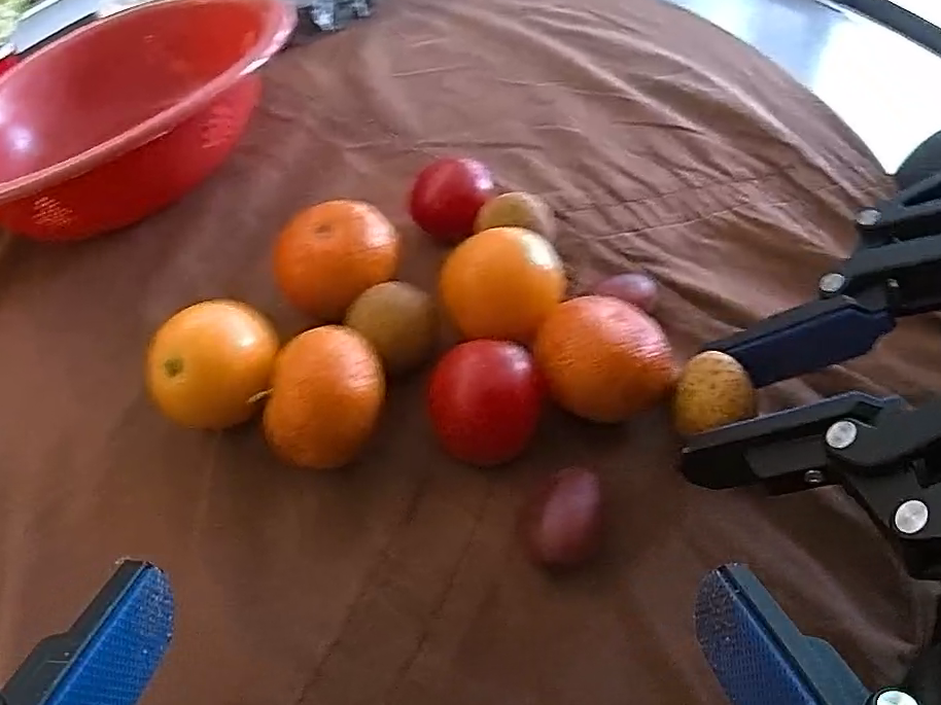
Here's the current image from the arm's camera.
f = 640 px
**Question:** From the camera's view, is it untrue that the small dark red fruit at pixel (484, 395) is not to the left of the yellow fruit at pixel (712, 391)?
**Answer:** yes

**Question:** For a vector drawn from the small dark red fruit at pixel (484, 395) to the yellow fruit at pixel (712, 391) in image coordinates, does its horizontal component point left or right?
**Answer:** right

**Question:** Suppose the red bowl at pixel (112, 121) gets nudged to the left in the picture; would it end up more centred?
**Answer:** no

